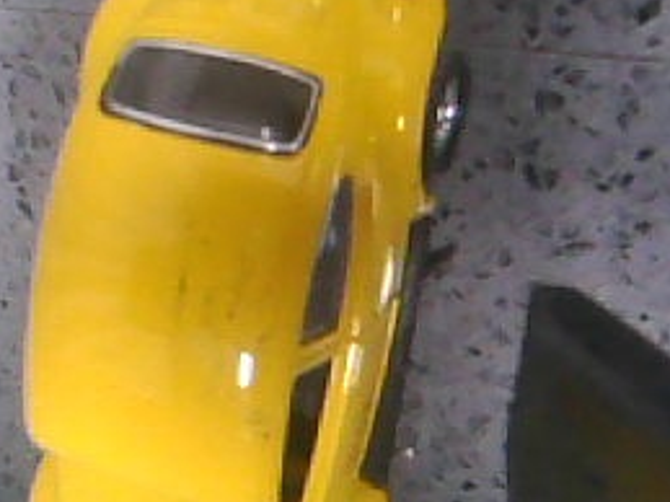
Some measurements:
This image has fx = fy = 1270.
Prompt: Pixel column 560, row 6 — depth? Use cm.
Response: Depth: 15.9 cm.

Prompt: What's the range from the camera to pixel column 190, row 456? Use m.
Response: Roughly 0.150 m from the viewpoint.

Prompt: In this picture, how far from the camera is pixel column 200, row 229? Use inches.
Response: That's 5.7 in.

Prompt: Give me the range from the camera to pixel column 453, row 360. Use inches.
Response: Its depth is about 6.9 in.

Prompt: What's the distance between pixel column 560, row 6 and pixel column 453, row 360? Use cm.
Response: Roughly 4.9 cm in a straight line.

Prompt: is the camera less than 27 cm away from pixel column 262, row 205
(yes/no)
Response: Yes

